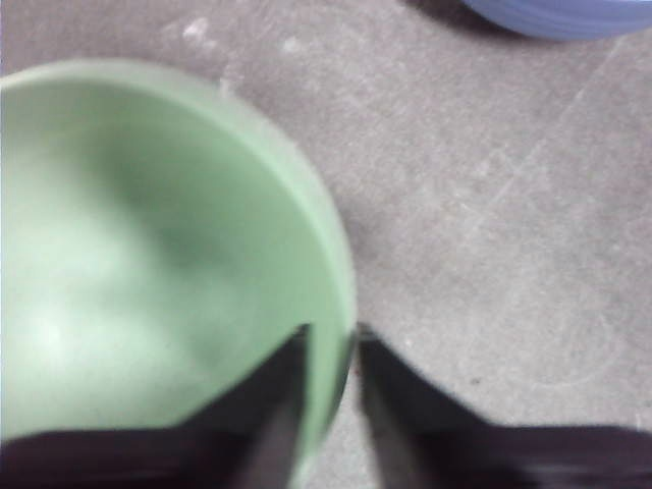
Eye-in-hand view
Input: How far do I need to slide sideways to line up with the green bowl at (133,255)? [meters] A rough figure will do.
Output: left by 0.08
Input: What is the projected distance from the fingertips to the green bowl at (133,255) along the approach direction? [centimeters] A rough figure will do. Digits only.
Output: 6
